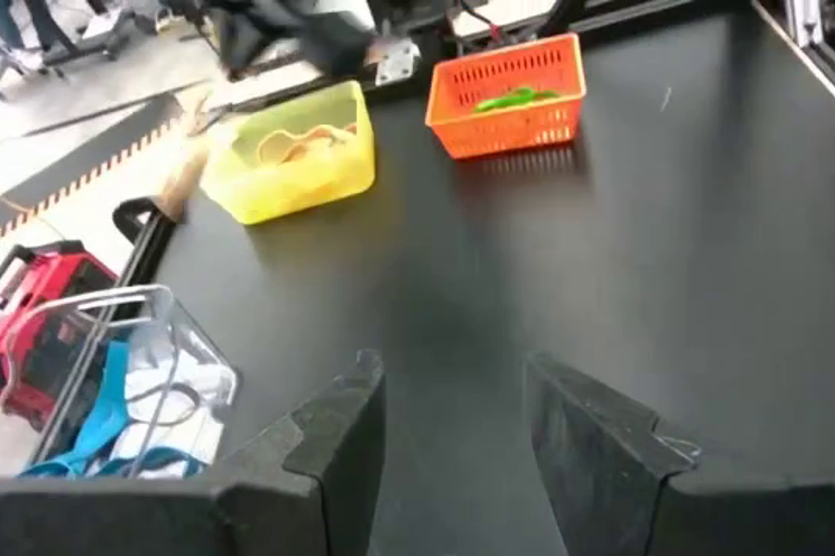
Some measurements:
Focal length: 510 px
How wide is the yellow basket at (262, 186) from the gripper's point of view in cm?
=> 19.4
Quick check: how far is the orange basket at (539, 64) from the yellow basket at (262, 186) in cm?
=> 32.9
